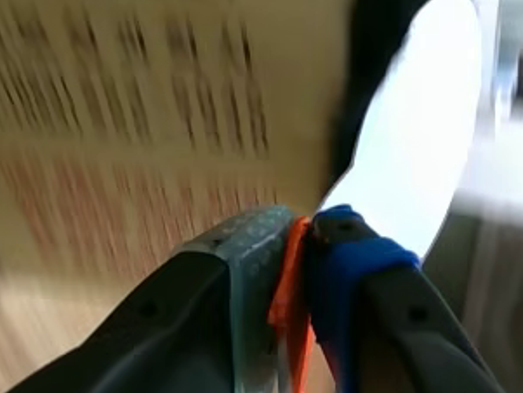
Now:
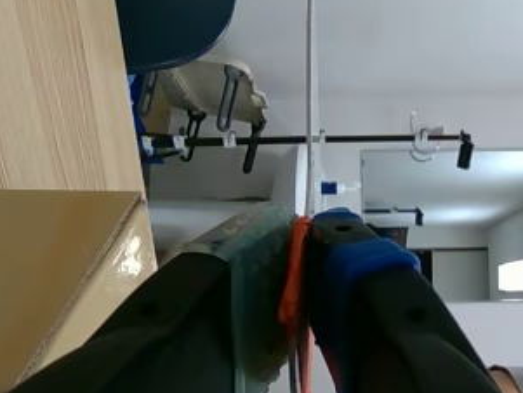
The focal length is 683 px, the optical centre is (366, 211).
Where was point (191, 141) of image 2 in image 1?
out of view
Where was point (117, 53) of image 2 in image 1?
out of view
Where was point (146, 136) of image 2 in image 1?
out of view
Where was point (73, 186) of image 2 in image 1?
out of view
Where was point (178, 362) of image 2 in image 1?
on the gripper
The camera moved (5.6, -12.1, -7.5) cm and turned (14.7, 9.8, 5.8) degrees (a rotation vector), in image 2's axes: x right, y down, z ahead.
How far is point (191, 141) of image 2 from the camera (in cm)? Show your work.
Match in image 1: out of view, so can't triangulate
Estimated depth ≈ 198.4 cm
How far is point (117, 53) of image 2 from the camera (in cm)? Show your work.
Match in image 1: out of view, so can't triangulate
Estimated depth ≈ 50.4 cm
